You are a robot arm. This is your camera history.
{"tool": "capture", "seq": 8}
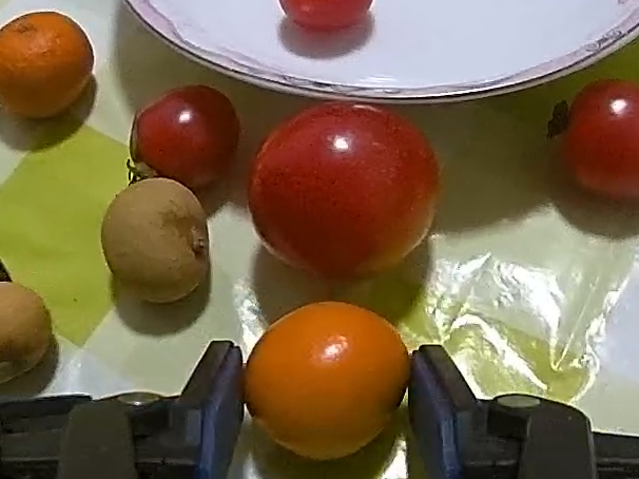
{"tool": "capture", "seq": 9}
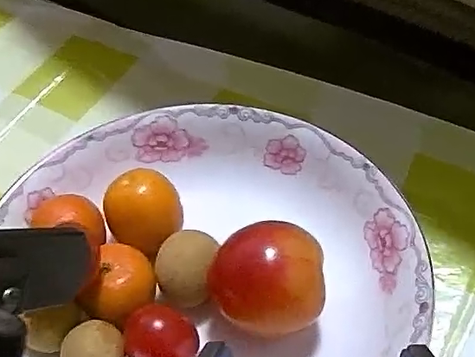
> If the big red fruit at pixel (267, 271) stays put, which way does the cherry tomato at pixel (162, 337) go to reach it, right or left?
right
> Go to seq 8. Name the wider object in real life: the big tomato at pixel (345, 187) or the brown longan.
the big tomato
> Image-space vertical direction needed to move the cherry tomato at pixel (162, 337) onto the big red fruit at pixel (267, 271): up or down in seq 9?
up
